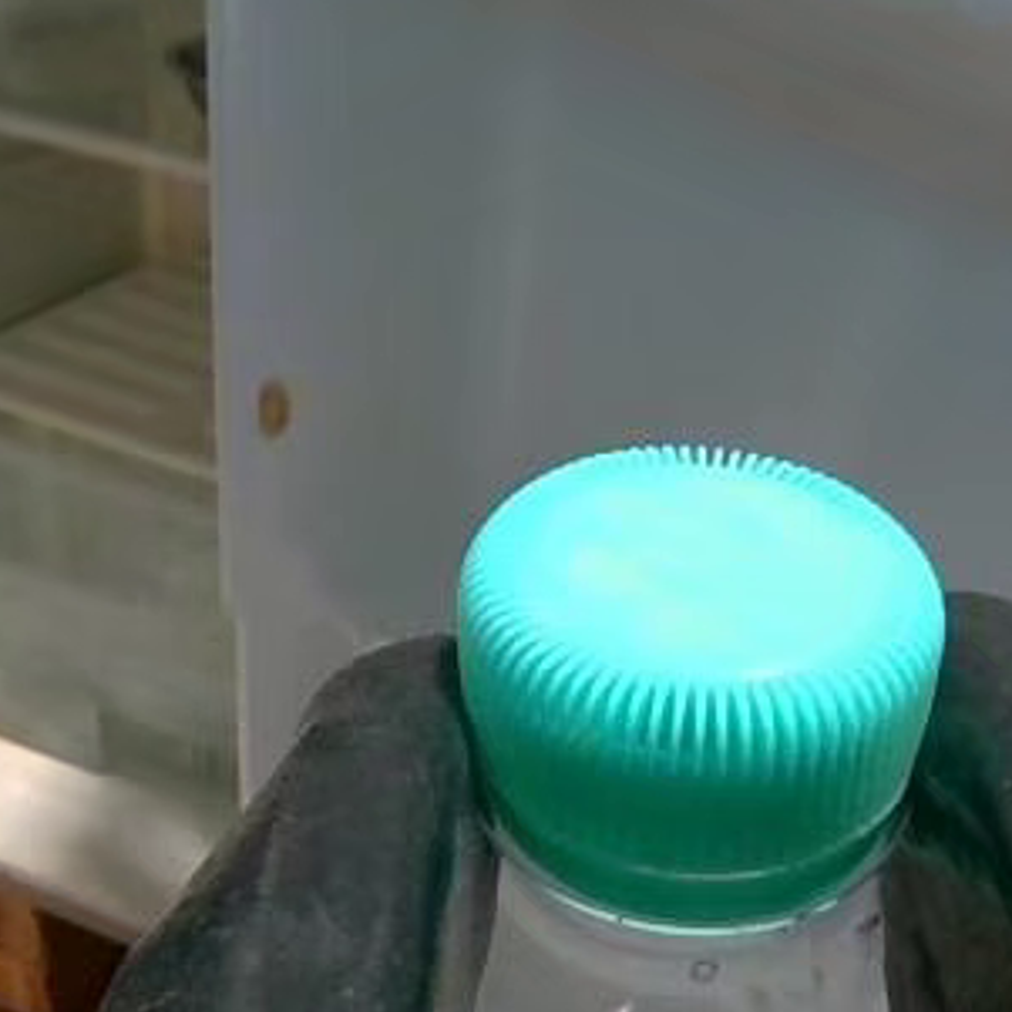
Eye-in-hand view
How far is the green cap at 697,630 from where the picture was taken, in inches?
About 3.0 inches
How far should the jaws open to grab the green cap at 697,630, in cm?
About 2.7 centimeters
